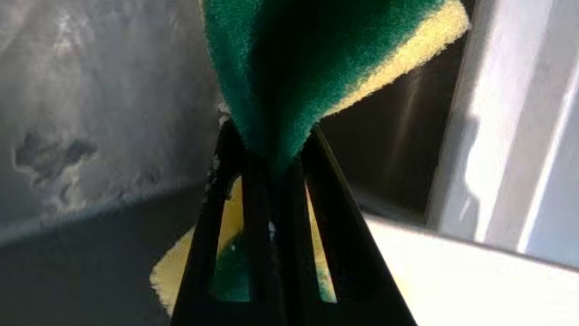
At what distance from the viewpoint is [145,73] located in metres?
0.497

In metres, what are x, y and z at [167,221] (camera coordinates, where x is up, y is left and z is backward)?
(-0.054, 0.114, -0.512)

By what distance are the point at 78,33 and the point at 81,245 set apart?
0.173 m

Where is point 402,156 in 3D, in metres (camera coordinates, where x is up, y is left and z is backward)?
(0.007, -0.112, -0.585)

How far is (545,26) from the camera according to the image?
653 millimetres

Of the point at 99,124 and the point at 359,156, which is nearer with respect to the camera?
the point at 99,124

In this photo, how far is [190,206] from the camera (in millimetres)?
548

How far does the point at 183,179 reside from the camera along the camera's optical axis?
0.572m

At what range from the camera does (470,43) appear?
1.724 feet

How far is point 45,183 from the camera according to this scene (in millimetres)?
447

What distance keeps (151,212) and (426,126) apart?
10.95 inches

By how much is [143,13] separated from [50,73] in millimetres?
101

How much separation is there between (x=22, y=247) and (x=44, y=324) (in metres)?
0.089

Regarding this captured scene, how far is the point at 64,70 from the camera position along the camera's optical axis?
431mm

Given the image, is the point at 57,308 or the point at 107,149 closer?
the point at 57,308

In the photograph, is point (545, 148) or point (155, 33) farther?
point (545, 148)

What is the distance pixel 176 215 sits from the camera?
0.525 meters
